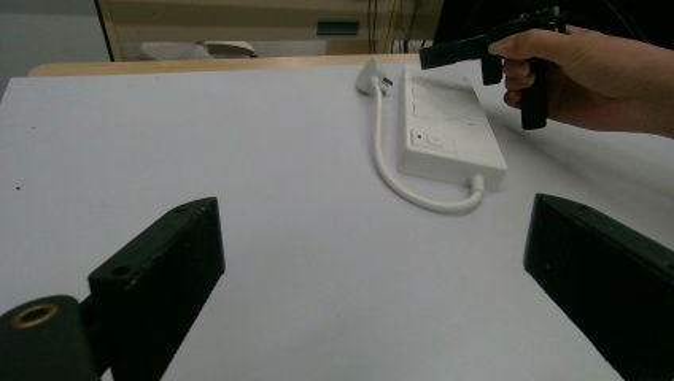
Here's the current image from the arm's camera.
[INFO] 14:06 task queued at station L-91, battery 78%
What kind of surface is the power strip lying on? A white tabletop
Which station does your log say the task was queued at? The task was queued at station L-91.
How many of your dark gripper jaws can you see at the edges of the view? Two
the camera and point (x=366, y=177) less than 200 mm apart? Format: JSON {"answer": false}
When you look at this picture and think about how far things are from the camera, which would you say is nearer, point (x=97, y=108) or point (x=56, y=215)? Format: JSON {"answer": "point (x=56, y=215)"}
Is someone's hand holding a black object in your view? Yes, it is.
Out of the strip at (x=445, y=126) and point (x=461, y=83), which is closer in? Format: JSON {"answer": "strip at (x=445, y=126)"}
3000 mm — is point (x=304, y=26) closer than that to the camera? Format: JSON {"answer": true}
